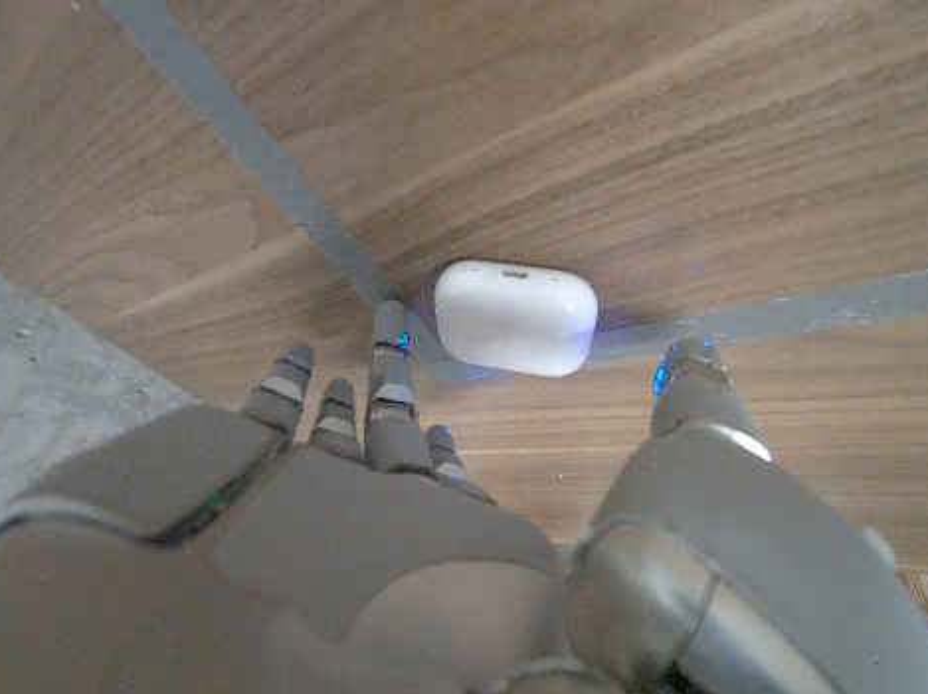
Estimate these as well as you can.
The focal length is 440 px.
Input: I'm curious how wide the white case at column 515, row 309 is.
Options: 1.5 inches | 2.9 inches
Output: 1.5 inches
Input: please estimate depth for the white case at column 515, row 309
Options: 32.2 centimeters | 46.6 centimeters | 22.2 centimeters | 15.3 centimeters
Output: 15.3 centimeters
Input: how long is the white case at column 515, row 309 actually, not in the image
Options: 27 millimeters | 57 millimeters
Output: 57 millimeters
